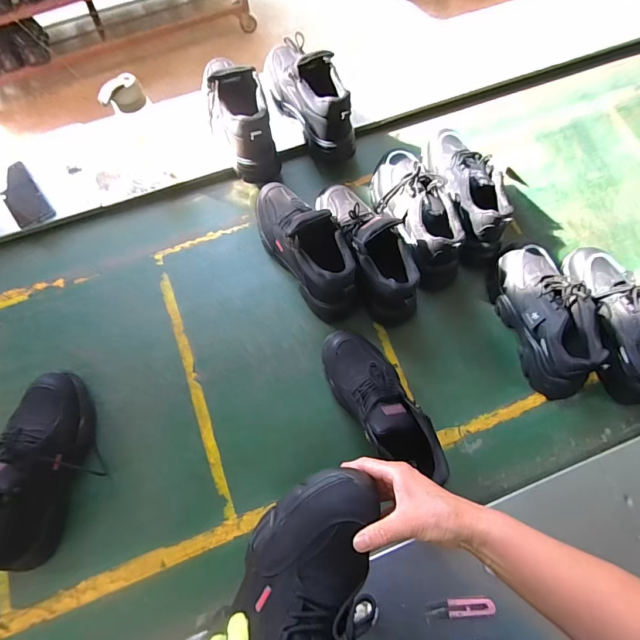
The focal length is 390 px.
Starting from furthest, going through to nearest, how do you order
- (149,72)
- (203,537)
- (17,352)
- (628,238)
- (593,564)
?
(149,72) → (628,238) → (17,352) → (203,537) → (593,564)

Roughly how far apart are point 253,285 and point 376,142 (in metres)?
0.469

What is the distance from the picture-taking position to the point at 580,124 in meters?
0.959

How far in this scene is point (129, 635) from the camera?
613mm

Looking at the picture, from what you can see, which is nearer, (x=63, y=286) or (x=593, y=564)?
(x=593, y=564)

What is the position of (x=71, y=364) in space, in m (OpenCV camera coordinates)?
(-0.472, 0.084, 0.741)

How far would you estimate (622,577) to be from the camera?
0.331 meters

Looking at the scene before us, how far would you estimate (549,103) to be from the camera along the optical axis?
96.4 cm

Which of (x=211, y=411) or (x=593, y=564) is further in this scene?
(x=211, y=411)

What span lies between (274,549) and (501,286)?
0.625m

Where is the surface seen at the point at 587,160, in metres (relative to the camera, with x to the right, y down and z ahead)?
(0.631, -0.375, 0.921)

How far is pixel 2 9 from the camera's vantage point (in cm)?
159.5

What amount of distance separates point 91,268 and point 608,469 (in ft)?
3.481

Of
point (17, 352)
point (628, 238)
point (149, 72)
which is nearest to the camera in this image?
point (17, 352)

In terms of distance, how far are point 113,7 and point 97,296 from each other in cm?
201.4

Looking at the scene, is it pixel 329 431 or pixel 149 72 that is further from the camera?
pixel 149 72

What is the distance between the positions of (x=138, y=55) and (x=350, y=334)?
218.6 cm

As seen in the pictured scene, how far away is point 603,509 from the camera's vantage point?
2.205 ft

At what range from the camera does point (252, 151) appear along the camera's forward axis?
76.0 centimetres

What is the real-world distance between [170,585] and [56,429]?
316 mm

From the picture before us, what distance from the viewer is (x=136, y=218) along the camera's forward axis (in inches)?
32.62

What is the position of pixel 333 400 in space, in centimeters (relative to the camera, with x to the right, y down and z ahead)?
(2.5, 14.8, 71.9)

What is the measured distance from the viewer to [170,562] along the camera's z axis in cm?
63.6
